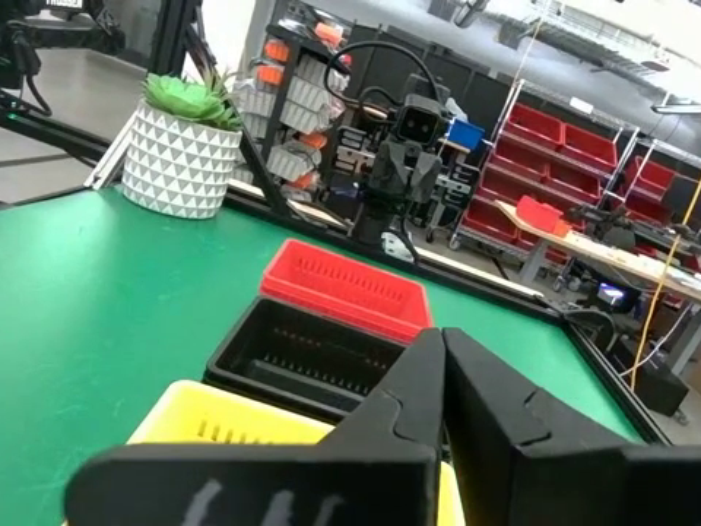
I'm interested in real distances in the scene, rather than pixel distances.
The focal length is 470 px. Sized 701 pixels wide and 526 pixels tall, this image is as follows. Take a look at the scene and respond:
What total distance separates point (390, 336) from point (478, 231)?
158.18 inches

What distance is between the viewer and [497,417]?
0.064m

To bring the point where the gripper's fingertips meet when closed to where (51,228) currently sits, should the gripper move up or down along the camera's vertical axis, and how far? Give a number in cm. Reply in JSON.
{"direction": "up", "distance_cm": 5.3}

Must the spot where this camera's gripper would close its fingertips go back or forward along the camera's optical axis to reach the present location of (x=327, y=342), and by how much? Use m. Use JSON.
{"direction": "forward", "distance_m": 0.263}

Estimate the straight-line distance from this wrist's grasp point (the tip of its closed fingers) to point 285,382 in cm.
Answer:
27.3

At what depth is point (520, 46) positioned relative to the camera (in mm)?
4264

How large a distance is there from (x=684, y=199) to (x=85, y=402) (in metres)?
4.604

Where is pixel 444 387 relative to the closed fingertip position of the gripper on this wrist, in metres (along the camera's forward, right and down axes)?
(-0.032, -0.005, 0.001)

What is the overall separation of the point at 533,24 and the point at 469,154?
137.3cm

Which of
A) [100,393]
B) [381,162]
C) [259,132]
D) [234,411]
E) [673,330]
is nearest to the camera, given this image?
[234,411]

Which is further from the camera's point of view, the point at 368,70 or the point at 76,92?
the point at 76,92

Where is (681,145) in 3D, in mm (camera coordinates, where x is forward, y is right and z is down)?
(4206, 3143, -1121)

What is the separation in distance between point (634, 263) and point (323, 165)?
7.957ft

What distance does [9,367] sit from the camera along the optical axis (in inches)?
12.35

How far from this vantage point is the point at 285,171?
2786 millimetres

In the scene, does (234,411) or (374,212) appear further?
(374,212)

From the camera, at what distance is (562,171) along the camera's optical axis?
4057 millimetres

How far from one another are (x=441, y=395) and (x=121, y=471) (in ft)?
0.154

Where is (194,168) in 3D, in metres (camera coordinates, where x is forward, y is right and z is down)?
(0.616, -0.194, -0.119)

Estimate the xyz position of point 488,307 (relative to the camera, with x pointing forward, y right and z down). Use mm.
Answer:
(722, 216, 69)

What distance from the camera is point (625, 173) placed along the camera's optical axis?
4.151m

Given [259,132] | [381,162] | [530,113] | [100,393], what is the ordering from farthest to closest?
[530,113], [259,132], [381,162], [100,393]

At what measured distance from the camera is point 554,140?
3972 millimetres

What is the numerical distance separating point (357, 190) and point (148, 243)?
0.304 meters

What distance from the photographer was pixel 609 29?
405.4 centimetres

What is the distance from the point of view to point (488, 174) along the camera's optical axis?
4.121m

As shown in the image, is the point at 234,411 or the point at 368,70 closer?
the point at 234,411
